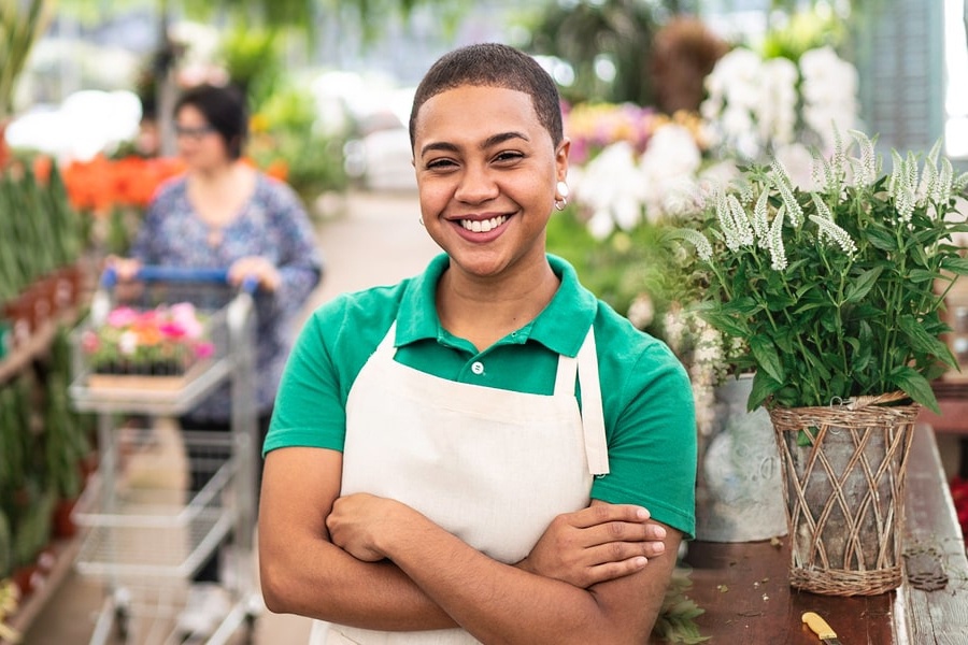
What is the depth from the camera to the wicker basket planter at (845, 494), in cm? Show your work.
Edges: (844, 400), (844, 596)
True size across the line of sight ≈ 23.1 cm
Apparent size = 596 - 400 = 196 px
Focal length ≈ 1290 px
Depth = focal length × true size / apparent size = 1290 × 23.1 / 196 = 152.0 cm
